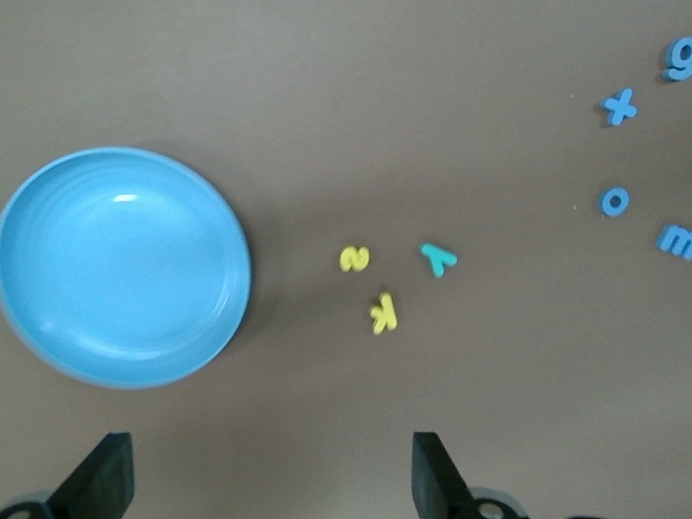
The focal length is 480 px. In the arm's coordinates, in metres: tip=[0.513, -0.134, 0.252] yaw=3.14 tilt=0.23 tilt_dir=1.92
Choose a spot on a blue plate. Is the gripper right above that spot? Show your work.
Blue plate: pixel (121, 267)
Spot straight below the gripper: (267, 248)
Offset right in the picture ~ -0.120 m
Offset up in the picture ~ -0.008 m
Picture right, in the arm's axes = (cos(yaw), sin(yaw)) = (cos(3.14), sin(3.14)) = (-1.000, 0.002)
Picture up, in the arm's axes = (-sin(yaw), cos(yaw)) = (-0.002, -1.000)
Move = offset right * picture right + offset up * picture up = -0.120 * (-1.000, 0.002) + (-0.008) * (-0.002, -1.000) = (0.120, 0.008) m
New position = tip + move = (0.513, -0.134) + (0.120, 0.008) = (0.633, -0.126) m
Length of the move = sqrt(0.120**2 + 0.008**2) = 0.120 m
Lined up (within 0.02 m)? 0.120 >= 0.02, so no
